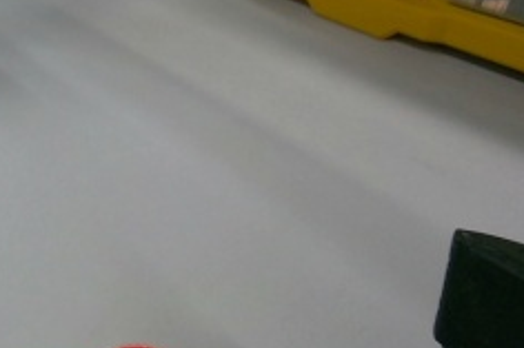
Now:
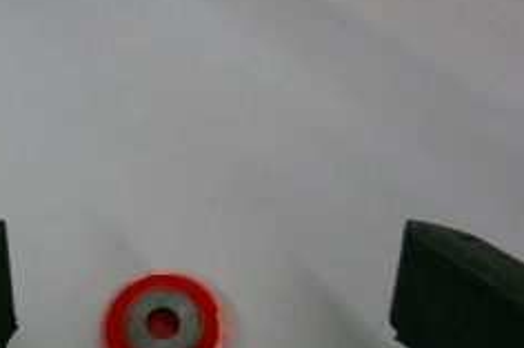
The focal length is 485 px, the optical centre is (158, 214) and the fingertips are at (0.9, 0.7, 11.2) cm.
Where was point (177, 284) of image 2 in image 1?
out of view
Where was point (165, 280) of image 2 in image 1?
out of view
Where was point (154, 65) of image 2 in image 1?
[124, 180]
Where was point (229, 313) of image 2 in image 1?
out of view
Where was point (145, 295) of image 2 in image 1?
out of view
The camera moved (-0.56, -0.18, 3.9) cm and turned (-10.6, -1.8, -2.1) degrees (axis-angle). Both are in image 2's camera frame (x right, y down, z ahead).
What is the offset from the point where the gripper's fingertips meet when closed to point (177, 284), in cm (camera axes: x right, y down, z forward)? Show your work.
In image 1: out of view, so can't triangulate
Depth by eye ≈ 11.9 cm
Right of the camera = (x - centre x) × depth / focal length = (177 - 158) × 11.9 / 485 = 0.5 cm
Down from the camera = (y - centre y) × depth / focal length = (284 - 214) × 11.9 / 485 = 1.7 cm
Offset = (right, down, depth) - fingertips = (0.5, 1.7, 11.9) - (0.9, 0.7, 11.2) = (-0.4, 1.0, 0.7) cm
Would the fingertips close on that exact spot? maybe
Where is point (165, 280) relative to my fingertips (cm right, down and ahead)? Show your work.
In image 1: out of view, so can't triangulate
Depth by eye ≈ 12.1 cm
Right of the camera = (x - centre x) × depth / focal length = (165 - 158) × 12.1 / 485 = 0.2 cm
Down from the camera = (y - centre y) × depth / focal length = (280 - 214) × 12.1 / 485 = 1.6 cm
Offset = (right, down, depth) - fingertips = (0.2, 1.6, 12.1) - (0.9, 0.7, 11.2) = (-0.7, 0.9, 0.9) cm
Would the fingertips close on that exact spot? maybe
